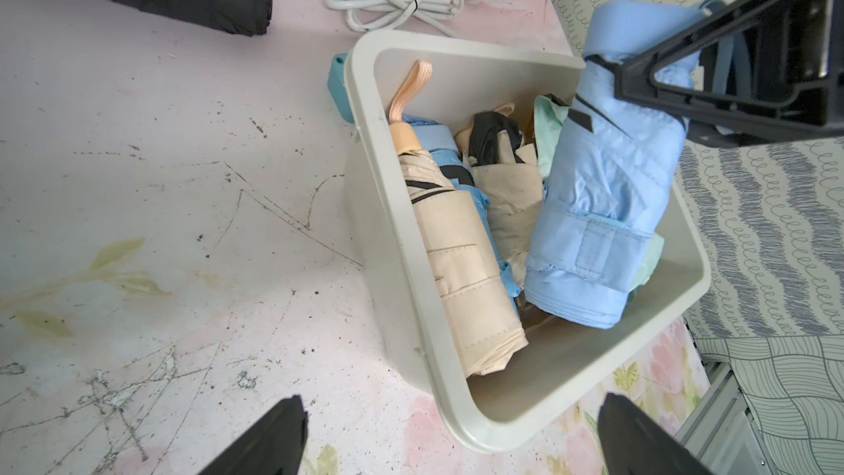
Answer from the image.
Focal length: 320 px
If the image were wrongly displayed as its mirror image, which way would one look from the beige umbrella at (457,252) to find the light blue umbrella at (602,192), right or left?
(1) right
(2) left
2
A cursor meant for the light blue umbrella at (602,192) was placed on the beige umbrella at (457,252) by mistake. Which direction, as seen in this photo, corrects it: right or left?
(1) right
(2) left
1
